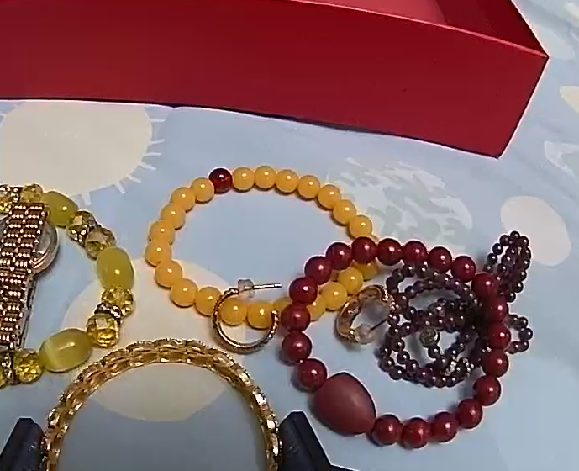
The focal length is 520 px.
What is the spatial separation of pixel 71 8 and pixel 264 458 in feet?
0.498

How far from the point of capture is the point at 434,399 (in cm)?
13.2

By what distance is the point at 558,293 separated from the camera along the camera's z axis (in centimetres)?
16.2

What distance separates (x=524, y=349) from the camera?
14.6cm

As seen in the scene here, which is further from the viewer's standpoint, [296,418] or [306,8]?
[306,8]

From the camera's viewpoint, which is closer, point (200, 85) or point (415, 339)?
point (415, 339)

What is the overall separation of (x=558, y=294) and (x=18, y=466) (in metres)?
0.167

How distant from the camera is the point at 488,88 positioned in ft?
0.566

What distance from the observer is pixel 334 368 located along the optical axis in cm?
13.4

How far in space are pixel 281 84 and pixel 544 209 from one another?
109 mm

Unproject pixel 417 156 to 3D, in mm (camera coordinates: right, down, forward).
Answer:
(49, -30, 191)

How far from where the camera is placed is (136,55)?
6.74 inches

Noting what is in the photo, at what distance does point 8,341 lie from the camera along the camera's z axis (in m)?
0.118

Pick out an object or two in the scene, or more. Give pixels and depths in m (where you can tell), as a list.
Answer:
- dark red bead bracelet [403, 342]
- orange bead bracelet [256, 250]
- gold chain bracelet [160, 452]
- yellow bead bracelet [25, 292]
- red box [227, 73]: 0.178 m

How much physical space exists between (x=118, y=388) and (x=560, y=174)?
0.628ft

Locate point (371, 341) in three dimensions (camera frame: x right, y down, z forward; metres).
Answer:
(0.023, 0.028, 0.141)

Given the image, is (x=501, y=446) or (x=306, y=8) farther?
(x=306, y=8)

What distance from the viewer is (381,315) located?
146 millimetres
